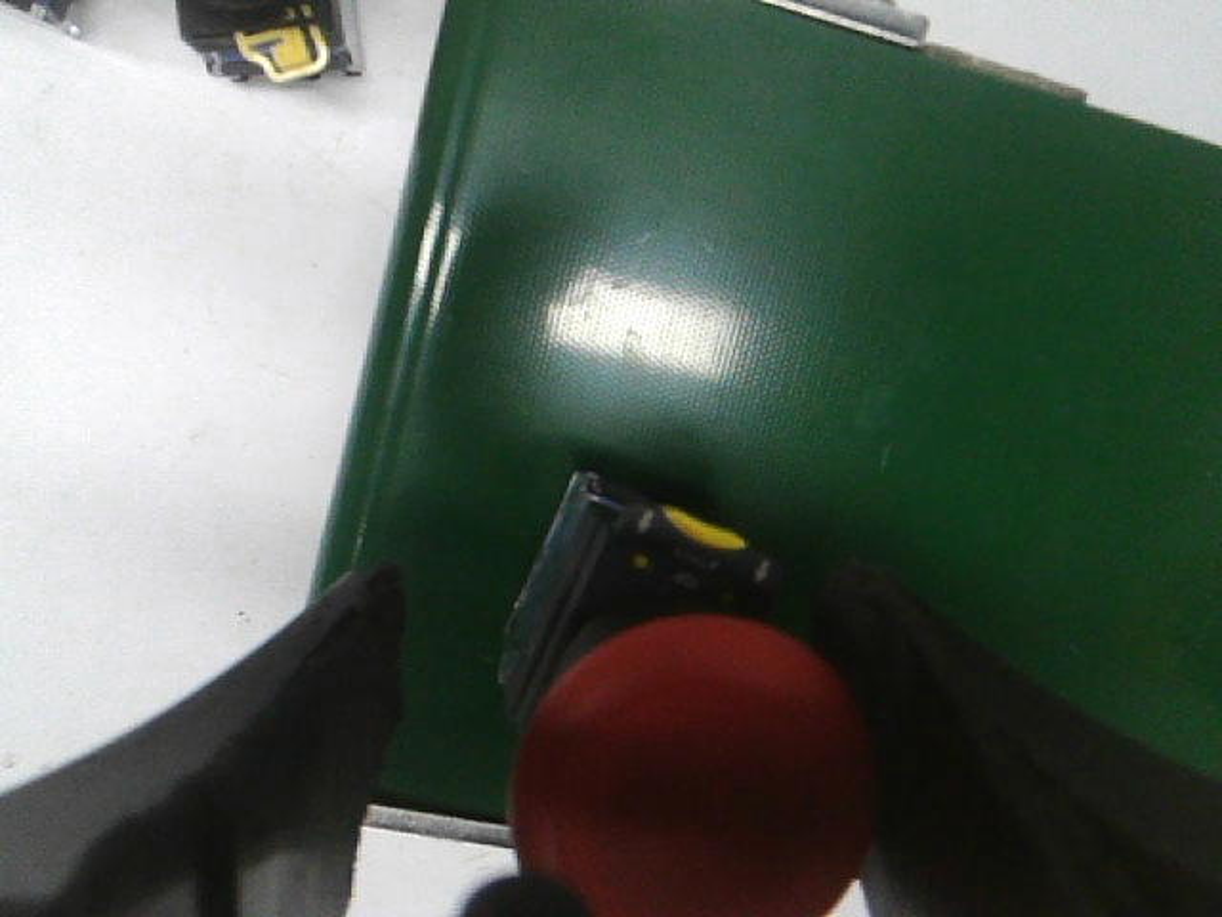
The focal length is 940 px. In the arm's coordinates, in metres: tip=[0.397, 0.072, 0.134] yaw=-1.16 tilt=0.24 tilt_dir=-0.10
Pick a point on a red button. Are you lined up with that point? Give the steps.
Red button: pixel (694, 778)
Where the gripper would land: (609, 687)
Error right in the image ≈ 0.005 m
Error up in the image ≈ 0.000 m
Image right, in the arm's axes = (cos(yaw), sin(yaw)) = (cos(-1.16), sin(-1.16)) = (0.399, -0.917)
Image up, in the arm's axes = (-sin(yaw), cos(yaw)) = (0.917, 0.399)
Move = error right × image right + error up × image up = 0.005 × (0.399, -0.917) + 0.000 × (0.917, 0.399) = (0.002, -0.005) m
New position = tip + move = (0.397, 0.072) + (0.002, -0.005) = (0.399, 0.067) m
Length of the move = √(0.002² + (-0.005)²) = 0.005 m
Lined up (within 0.02 m)? 0.005 < 0.02, so yes
